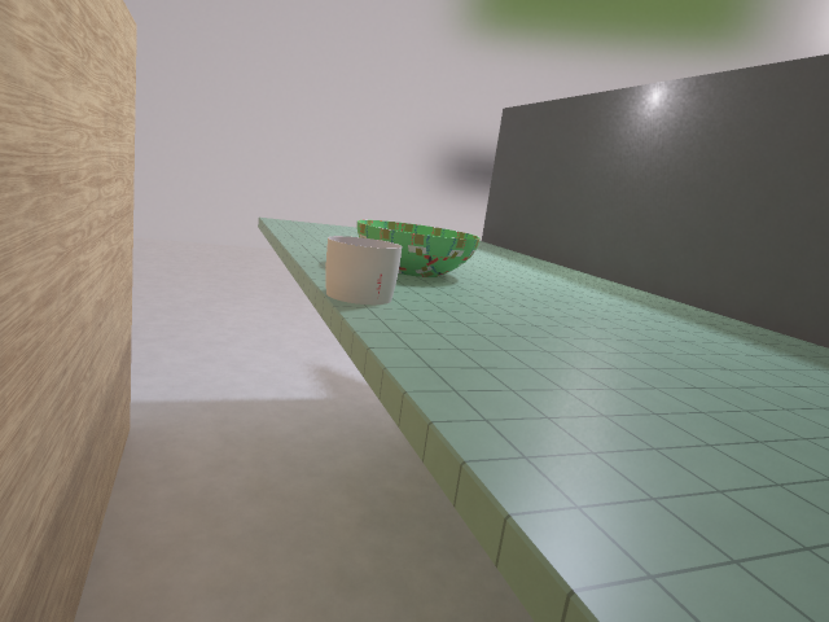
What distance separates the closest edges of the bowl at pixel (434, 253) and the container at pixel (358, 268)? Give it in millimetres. 119
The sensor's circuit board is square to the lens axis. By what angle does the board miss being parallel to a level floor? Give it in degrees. 77
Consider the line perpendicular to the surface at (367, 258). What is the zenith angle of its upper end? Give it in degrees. 89
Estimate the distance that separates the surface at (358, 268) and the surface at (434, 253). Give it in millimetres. 231
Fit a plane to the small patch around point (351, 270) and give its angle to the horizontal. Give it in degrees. 87
